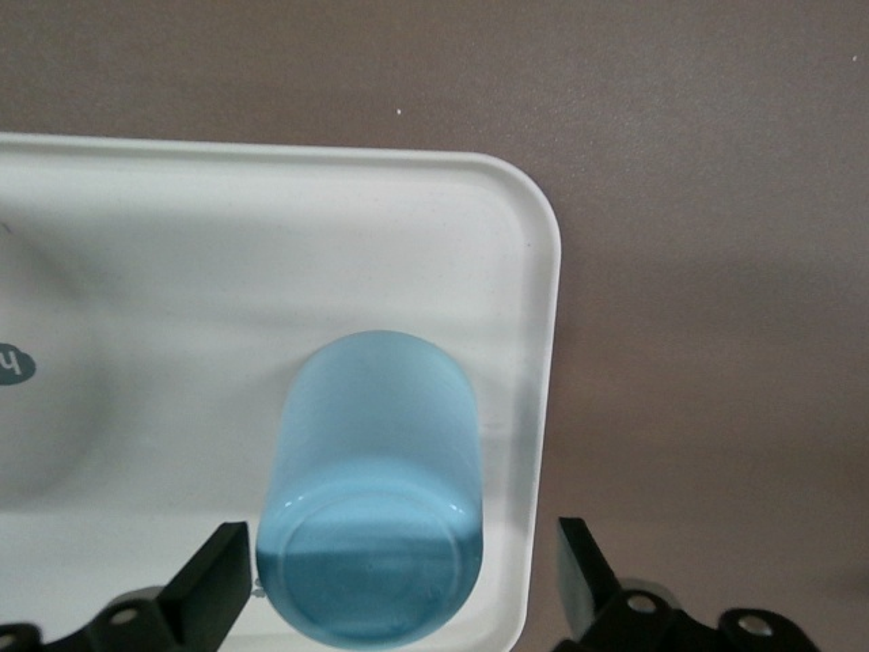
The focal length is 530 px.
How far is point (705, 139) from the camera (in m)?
0.188
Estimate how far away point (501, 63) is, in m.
0.175
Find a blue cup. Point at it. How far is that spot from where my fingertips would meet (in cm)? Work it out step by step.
Where the fingertips would meet: at (405, 530), depth ≈ 16.4 cm
Blue cup: at (370, 484), depth ≈ 11.9 cm
Ahead = object depth - fingertip depth = 11.9 - 16.4 = -4.5 cm
Right of the fingertips ≈ -0.5 cm
Down from the fingertips ≈ -2.8 cm
Distance = √(ahead² + right² + down²) = √((-4.5)² + (-0.5)² + (-2.8)²) = 5.3 cm
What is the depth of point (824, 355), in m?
0.215
